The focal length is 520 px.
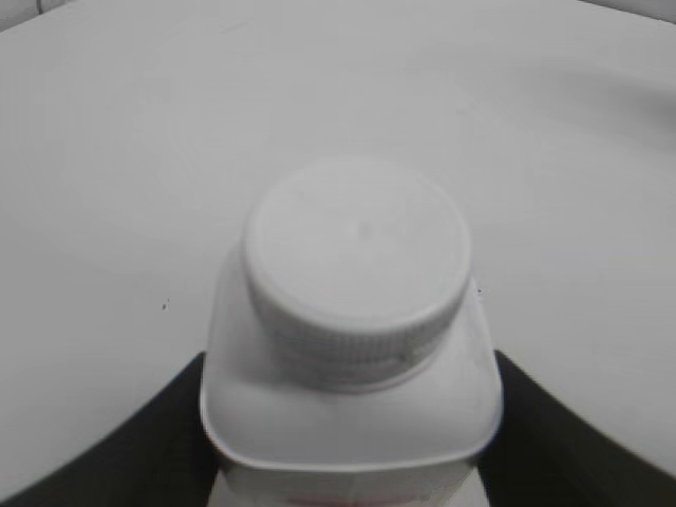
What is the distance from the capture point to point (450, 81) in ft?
1.273

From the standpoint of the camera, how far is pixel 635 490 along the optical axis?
0.223 ft

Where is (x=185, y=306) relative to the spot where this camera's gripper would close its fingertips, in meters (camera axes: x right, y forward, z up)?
(-0.070, 0.108, 0.004)

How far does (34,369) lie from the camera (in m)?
0.202

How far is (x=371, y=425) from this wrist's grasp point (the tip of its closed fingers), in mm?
31

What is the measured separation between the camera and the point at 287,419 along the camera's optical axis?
89 millimetres

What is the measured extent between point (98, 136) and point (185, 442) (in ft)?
0.854

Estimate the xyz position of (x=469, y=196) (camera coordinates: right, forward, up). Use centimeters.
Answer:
(7.5, 29.9, 2.3)

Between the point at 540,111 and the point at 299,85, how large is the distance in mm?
172

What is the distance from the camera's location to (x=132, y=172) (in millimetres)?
287

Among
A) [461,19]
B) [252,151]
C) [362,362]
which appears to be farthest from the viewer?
[461,19]

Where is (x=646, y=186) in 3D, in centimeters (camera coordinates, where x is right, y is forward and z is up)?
(18.9, 32.0, 3.0)

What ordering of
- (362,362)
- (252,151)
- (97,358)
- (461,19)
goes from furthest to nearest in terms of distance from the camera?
(461,19)
(252,151)
(97,358)
(362,362)

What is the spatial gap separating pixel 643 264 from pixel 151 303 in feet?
0.804

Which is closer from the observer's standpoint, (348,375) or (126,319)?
(348,375)

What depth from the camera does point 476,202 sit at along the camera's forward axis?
0.971 feet

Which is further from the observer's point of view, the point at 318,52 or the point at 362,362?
the point at 318,52

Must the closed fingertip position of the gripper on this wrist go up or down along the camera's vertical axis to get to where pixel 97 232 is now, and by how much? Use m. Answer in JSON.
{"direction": "up", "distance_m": 0.037}

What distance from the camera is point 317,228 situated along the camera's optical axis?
88mm

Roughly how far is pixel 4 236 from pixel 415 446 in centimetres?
23.6

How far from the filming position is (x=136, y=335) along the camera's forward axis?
0.216 m

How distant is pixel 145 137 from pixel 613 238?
0.272 meters

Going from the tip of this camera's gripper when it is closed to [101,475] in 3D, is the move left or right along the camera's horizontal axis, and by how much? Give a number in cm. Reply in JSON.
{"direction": "left", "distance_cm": 3.6}

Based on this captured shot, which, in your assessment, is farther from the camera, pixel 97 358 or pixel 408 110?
pixel 408 110

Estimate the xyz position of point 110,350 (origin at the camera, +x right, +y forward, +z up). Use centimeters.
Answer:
(-9.1, 21.0, -4.6)

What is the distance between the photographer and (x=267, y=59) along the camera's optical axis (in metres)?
0.386

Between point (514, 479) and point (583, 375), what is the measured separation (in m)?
0.149
